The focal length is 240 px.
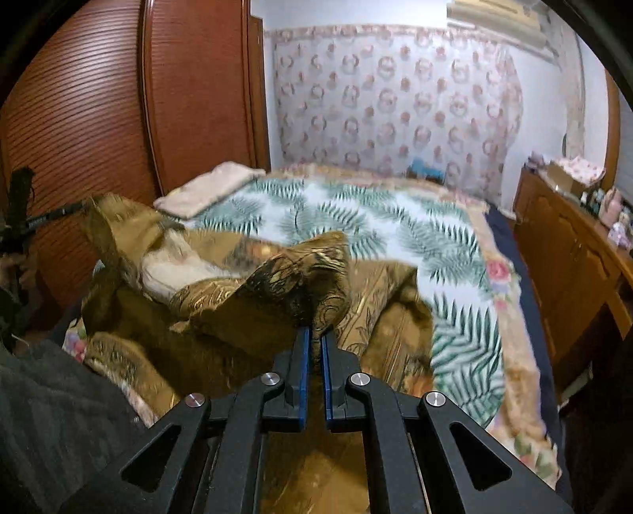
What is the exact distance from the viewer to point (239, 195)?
0.51 meters

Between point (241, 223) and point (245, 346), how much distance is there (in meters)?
0.31

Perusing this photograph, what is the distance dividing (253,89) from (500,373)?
165.1cm

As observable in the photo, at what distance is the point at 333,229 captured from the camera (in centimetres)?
38.2

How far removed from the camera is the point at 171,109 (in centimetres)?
77.3

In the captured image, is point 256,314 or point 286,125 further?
point 286,125

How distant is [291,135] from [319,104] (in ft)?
1.41

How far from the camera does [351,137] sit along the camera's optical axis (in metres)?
1.94

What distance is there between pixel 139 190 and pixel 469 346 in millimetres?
1165

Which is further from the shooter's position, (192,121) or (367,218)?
(192,121)

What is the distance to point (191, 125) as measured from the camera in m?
0.91

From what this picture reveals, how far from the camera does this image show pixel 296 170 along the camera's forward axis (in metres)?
1.47

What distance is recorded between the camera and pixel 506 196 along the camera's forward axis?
62.27 inches

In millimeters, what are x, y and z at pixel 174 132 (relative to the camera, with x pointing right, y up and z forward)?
(-642, 616, 840)

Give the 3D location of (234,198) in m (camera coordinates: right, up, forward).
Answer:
(-0.181, 0.156, 0.505)

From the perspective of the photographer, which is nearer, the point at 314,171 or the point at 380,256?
the point at 380,256

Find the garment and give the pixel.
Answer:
[237,292]

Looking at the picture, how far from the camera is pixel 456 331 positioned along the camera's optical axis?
0.22 m
